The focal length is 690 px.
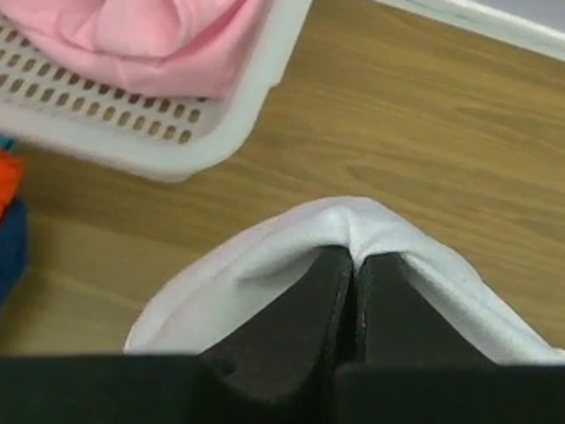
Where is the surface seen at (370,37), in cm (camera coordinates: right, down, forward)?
(6.2, -12.3, 47.6)

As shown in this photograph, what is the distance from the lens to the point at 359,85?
0.460 meters

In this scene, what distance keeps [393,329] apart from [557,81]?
1.445ft

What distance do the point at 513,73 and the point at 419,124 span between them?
0.087 m

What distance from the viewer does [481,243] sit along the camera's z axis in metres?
0.420

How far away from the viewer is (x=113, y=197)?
418 millimetres

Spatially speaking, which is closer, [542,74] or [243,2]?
[243,2]

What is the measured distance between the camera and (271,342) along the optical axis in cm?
8.7

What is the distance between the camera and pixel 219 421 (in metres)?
0.043

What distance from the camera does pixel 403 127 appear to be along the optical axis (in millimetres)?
449

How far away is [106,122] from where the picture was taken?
0.427 m

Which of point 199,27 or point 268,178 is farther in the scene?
point 268,178

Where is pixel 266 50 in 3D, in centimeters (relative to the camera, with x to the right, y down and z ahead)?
(-0.7, -8.0, 34.0)

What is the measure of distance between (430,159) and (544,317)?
0.122 meters

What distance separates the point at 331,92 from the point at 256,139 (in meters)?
0.062

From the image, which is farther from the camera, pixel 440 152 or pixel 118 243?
pixel 440 152

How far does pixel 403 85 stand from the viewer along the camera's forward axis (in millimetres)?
462

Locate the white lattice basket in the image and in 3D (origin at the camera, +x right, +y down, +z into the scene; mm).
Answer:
(271, 14), at (-5, -101, 352)
